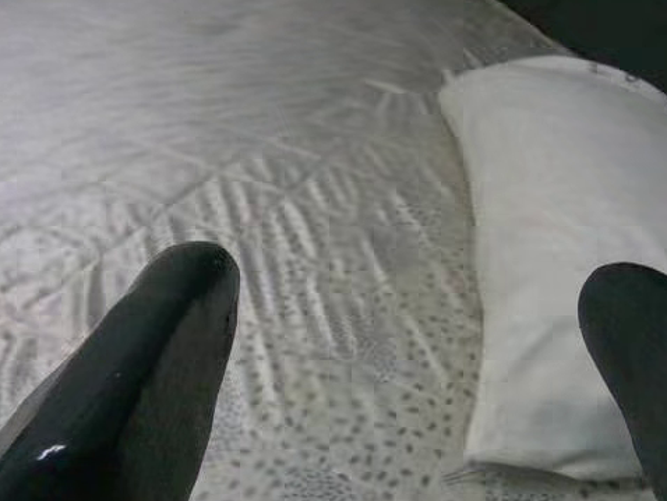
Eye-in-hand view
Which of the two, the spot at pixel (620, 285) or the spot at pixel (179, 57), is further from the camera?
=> the spot at pixel (179, 57)
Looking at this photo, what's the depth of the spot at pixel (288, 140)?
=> 0.821 metres
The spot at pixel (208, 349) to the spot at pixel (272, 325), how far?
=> 0.474 metres
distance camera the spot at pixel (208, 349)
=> 0.091 metres
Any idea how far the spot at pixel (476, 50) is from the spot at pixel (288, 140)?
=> 0.558 metres
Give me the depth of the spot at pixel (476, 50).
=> 1.159 metres
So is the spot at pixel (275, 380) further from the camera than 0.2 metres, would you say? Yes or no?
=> yes
